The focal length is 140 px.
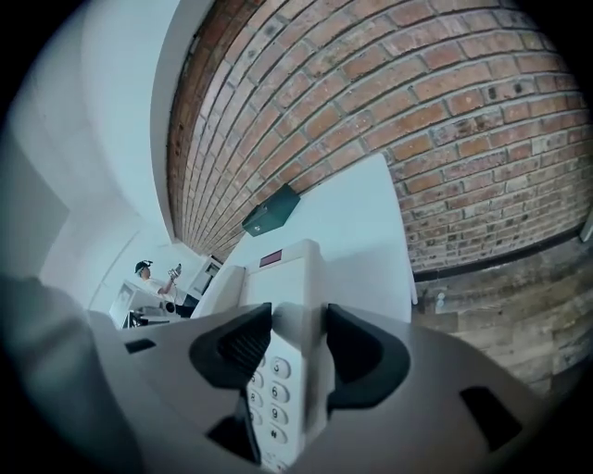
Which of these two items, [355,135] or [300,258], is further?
[355,135]

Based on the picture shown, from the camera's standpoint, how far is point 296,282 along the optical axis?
10.5 centimetres

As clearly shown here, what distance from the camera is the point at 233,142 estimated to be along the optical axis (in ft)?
1.471

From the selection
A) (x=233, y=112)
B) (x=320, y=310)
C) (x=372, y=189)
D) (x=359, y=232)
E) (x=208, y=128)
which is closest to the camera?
(x=320, y=310)

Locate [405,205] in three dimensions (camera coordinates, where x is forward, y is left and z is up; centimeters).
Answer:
(40.8, -36.6, 10.6)

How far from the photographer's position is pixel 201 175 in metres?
0.654

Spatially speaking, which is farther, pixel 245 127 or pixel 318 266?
pixel 245 127

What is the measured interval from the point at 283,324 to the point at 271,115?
19.76 inches

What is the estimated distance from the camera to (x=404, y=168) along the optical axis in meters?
0.325

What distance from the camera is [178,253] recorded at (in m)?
2.183

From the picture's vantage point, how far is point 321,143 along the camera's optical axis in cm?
36.4

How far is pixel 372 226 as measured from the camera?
19.9 cm

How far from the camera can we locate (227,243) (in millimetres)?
1263

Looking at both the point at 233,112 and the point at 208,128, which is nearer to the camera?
the point at 233,112

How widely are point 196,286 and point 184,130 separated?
1.908 metres

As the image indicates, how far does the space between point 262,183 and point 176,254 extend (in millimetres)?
2751

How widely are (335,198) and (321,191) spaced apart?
108mm

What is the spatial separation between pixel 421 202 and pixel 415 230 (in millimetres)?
140

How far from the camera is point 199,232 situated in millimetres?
1374

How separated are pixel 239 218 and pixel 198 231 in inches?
35.43

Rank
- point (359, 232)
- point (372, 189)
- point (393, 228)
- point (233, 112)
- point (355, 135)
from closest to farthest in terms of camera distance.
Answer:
point (393, 228), point (359, 232), point (372, 189), point (355, 135), point (233, 112)

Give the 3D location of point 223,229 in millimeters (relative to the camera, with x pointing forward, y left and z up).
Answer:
(1046, 600, 61)

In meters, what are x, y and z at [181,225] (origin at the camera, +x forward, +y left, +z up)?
(1.487, 1.502, 0.145)
